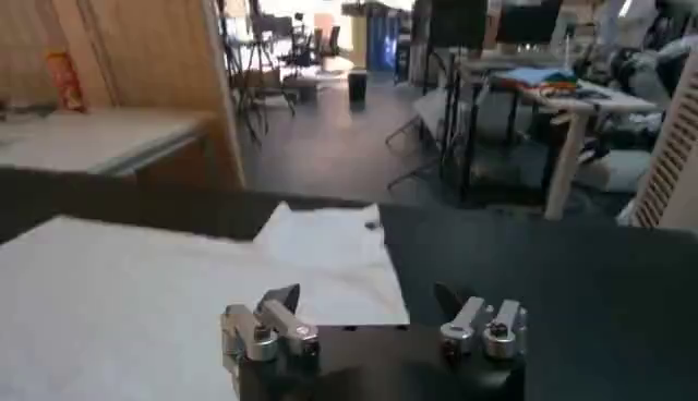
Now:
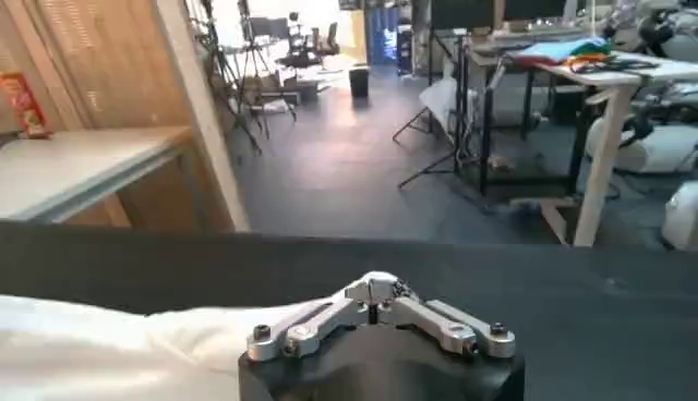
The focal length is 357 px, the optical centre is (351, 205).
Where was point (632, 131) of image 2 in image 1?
[592, 151]
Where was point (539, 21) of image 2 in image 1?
[527, 46]
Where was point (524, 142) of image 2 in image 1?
[505, 156]
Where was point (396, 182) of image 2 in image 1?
[386, 182]
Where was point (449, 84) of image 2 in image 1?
[441, 96]
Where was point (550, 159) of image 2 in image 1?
[525, 172]
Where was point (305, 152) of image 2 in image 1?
[303, 147]
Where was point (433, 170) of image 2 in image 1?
[420, 174]
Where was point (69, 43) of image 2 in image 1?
[108, 27]
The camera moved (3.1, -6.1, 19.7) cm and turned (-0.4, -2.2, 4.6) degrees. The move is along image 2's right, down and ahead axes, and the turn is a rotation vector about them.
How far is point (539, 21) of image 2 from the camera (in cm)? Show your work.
In image 1: (527, 46)
Lens distortion: small
Without the rotation = (527, 46) rotated by (0.4, 2.2, -4.6) degrees = (531, 25)
Parallax in x = 531 - 539 = -8 px, too small to triangulate
Depth: about 361.5 cm
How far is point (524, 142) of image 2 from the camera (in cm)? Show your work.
In image 1: (505, 156)
Lens distortion: small
Without the rotation = (505, 156) rotated by (0.4, 2.2, -4.6) degrees = (517, 140)
Parallax in x = 517 - 524 = -7 px, too small to triangulate
Depth: about 306.2 cm
